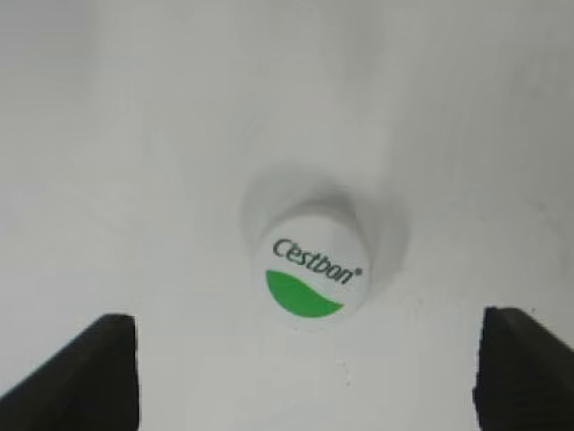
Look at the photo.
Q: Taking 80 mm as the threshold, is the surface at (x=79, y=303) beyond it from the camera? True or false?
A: True.
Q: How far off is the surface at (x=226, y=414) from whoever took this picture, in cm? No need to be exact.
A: Depth: 19 cm.
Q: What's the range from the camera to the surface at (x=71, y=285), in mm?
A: Approximately 187 mm.
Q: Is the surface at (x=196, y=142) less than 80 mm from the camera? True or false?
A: False.
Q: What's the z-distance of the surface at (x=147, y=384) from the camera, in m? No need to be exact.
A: Its depth is about 0.19 m.
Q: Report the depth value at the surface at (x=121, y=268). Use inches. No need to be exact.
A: Somewhere near 7 in.
